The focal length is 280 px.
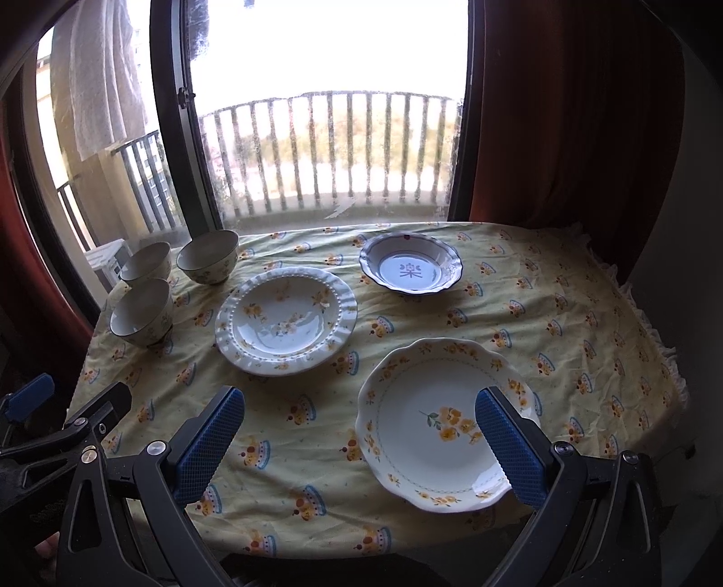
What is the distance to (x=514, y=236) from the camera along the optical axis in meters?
0.585

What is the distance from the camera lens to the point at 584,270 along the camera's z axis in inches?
20.12

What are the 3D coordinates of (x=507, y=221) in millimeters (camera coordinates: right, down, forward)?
(387, -232, 627)

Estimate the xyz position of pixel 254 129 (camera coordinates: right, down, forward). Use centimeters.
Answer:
(-27.5, -47.2, 57.9)

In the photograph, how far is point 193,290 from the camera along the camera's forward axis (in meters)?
0.463

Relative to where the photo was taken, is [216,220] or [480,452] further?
[216,220]

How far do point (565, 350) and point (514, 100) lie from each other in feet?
1.720

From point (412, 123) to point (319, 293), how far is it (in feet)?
1.780

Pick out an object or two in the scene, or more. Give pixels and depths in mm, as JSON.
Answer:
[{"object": "scalloped plate", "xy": [448, 422], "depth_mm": 296}]

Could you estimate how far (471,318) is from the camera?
16.13 inches

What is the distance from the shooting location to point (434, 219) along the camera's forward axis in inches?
31.76

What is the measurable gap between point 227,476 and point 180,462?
0.839 ft

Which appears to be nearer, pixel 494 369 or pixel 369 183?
pixel 494 369

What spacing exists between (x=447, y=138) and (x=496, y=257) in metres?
0.386

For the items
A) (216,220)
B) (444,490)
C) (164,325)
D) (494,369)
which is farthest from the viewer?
(216,220)

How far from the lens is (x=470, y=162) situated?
2.102 feet

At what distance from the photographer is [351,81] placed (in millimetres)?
517

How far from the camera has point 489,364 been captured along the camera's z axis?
32.4cm
